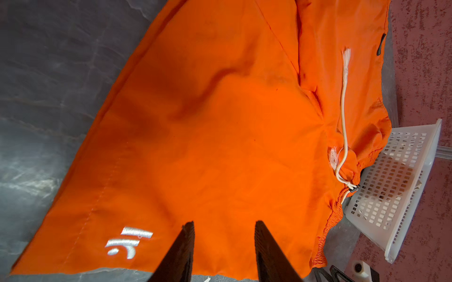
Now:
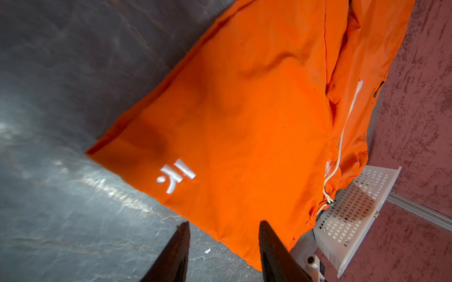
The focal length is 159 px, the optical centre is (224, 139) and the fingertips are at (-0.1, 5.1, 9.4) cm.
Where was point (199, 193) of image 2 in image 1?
[164, 247]
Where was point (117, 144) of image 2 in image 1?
[41, 243]
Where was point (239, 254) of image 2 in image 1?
[247, 278]
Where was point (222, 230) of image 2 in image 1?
[215, 264]
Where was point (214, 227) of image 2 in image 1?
[202, 267]
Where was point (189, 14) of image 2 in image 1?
[72, 78]
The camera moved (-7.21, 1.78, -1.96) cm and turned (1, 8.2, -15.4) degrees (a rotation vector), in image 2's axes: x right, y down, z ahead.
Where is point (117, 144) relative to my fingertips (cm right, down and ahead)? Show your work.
Same point in image 1: (41, 243)
Lens distortion: small
Corrected for the turn = (41, 243) rotated by (-1, -8.2, 15.4) degrees = (-55, 203)
Disparity in x = -55 - 117 = -172 px
Pixels from centre = -55 - 224 = -279 px
Depth = (focal length · move right - pixels from centre · move ahead) / disparity = (159 · (-7.21) - (-279) · (-1.96)) / (-172) = (-1146.39 - 546.84) / (-172) = -1693.23 / (-172) = 9.8 cm
Right of the camera = (x - centre x) · depth / focal length = (117 - 224) · 9.8 / 159 = -6.6 cm
Down from the camera = (y - centre y) · depth / focal length = (144 - 139) · 9.8 / 159 = 0.3 cm
From the fingertips = (right, down, depth) - fingertips = (-6.6, 0.3, 9.8) - (-0.1, 5.1, 9.4) = (-6.5, -4.8, 0.4) cm
Between the fingers? no
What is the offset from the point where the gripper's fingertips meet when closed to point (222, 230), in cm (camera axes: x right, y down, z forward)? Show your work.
Same point in image 1: (215, 264)
Lens distortion: small
Corrected for the turn = (215, 264) rotated by (-1, -8.2, 15.4) degrees = (157, 263)
Disparity in x = 157 - 222 = -65 px
Pixels from centre = 157 - 224 = -67 px
Depth = (focal length · move right - pixels from centre · move ahead) / disparity = (159 · (-7.21) - (-67) · (-1.96)) / (-65) = (-1146.39 - 131.32) / (-65) = -1277.71 / (-65) = 19.7 cm
Right of the camera ≈ -0.3 cm
Down from the camera ≈ 10.6 cm
From the fingertips = (right, down, depth) - fingertips = (-0.3, 10.6, 19.7) - (-0.1, 5.1, 9.4) = (-0.2, 5.5, 10.3) cm
Between the fingers? no
